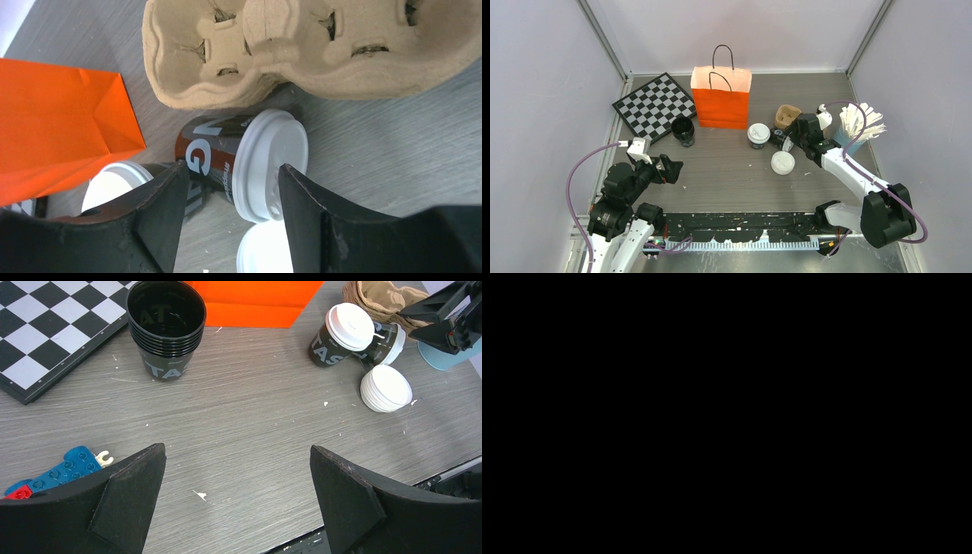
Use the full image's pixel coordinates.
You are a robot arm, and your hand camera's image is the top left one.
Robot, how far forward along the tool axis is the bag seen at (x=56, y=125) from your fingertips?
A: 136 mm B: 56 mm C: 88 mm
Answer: C
